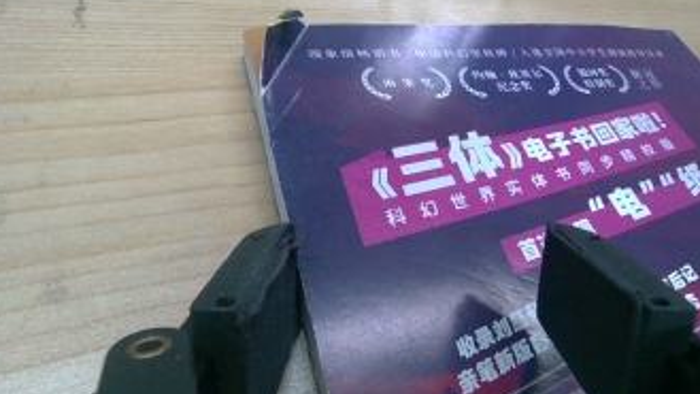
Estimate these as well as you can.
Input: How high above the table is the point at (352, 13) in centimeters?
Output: Its height is 0.0 centimeters.
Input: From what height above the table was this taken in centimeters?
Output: The camera is at 10.6 centimeters.
